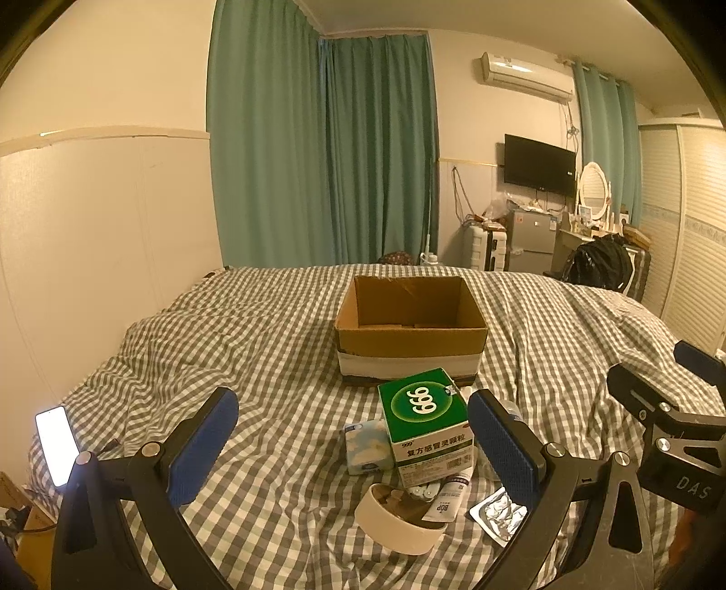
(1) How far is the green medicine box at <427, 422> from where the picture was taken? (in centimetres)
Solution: 24 cm
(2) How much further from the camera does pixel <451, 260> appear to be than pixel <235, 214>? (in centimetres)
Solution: 128 cm
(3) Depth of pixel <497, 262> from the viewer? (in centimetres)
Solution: 182 cm
